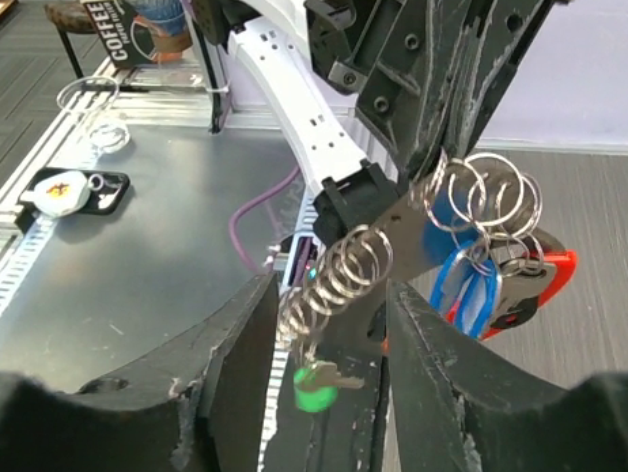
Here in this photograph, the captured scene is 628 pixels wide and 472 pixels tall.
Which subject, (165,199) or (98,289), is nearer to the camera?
(98,289)

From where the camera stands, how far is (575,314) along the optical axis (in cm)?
58.2

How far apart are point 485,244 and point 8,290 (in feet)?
2.237

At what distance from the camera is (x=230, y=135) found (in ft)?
2.792

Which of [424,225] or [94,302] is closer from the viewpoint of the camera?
[424,225]

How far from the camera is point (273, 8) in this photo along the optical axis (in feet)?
1.459

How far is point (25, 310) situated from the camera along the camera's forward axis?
66.6 cm

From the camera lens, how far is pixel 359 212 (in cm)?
52.7

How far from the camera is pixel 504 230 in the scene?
0.173 metres

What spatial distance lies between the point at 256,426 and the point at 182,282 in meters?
0.570

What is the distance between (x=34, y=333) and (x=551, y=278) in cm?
62.0

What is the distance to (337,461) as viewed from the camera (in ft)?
1.673

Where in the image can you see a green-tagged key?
[311,385]

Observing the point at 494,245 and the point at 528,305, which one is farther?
the point at 528,305

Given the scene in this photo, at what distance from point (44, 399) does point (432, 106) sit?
162 millimetres

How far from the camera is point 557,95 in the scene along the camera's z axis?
2.510 ft

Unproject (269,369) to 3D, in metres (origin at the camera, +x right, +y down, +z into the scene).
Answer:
(-0.011, 0.034, 0.138)

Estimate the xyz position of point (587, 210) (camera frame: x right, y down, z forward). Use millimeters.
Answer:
(359, -34, 678)
